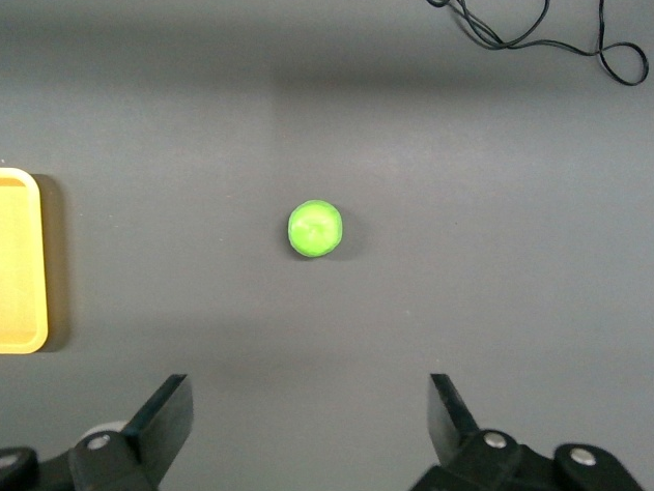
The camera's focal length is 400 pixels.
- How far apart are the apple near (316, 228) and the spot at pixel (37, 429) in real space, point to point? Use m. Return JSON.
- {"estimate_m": 0.538}
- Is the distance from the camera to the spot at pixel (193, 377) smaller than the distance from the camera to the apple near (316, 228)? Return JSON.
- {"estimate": false}
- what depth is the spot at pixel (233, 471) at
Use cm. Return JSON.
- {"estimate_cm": 60.8}
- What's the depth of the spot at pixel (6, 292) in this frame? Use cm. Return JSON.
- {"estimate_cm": 59.2}
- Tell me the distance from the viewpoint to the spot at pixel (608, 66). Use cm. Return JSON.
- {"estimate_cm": 55.0}
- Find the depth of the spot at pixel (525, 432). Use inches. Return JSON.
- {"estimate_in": 23.4}
